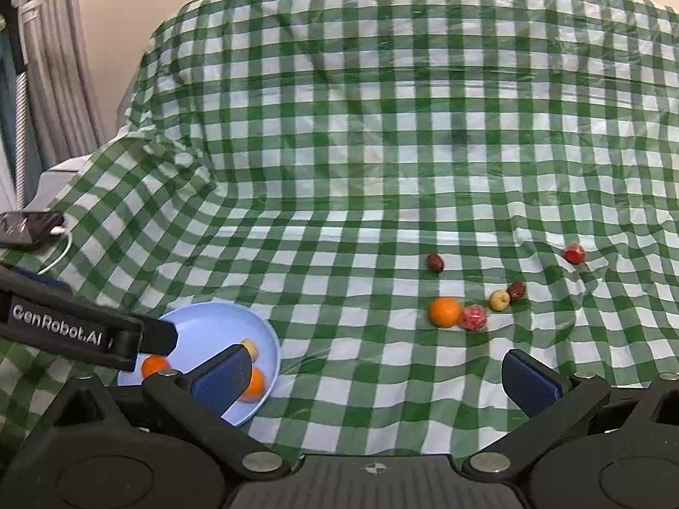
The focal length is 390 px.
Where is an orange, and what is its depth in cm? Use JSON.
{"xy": [445, 311], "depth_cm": 45.8}
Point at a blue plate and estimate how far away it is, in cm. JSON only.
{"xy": [206, 327], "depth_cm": 45.5}
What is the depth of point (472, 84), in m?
0.623
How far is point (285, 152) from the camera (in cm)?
67.5
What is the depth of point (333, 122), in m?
0.666
